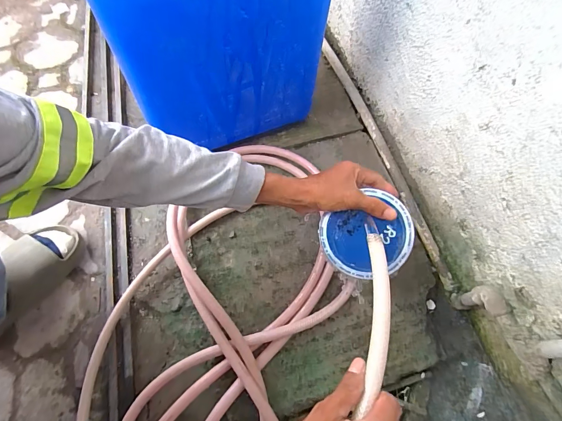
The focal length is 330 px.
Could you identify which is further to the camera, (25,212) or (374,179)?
(374,179)

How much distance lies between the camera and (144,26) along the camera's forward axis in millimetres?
395

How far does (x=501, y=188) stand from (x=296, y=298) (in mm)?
342

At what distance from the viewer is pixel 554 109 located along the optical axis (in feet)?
1.202

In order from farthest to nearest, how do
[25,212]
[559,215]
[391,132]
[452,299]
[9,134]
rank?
[391,132]
[452,299]
[559,215]
[25,212]
[9,134]

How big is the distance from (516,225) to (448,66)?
242 mm

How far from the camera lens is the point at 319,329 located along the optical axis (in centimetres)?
55.3

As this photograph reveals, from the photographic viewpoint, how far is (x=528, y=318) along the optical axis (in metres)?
0.470

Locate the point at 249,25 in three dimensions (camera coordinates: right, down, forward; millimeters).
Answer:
(-43, -248, 444)

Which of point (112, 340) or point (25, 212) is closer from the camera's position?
point (25, 212)

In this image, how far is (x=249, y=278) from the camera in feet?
1.916

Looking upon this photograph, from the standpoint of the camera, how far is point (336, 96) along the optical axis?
0.759 m

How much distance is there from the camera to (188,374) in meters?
0.533

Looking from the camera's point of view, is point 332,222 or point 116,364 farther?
point 116,364

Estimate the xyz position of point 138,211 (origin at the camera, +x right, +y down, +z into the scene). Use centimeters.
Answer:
(-28.0, 0.2, 64.4)

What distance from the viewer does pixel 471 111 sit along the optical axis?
47.0 cm

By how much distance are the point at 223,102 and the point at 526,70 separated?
0.398 m

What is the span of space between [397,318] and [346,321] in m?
0.088

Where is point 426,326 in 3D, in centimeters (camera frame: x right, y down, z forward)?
(24.3, 19.6, 57.0)

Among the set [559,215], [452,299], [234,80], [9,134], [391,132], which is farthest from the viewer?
[391,132]

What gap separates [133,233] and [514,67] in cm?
63.6

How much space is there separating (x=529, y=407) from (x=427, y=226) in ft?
1.017

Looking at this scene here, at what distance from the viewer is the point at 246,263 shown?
0.592m
